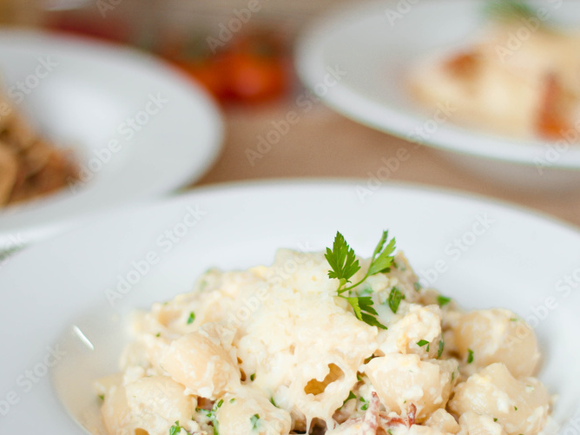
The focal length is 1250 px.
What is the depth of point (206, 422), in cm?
45.2
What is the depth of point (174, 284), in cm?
53.3
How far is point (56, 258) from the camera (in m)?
0.513
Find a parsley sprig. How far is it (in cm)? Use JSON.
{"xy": [352, 268], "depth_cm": 45.5}
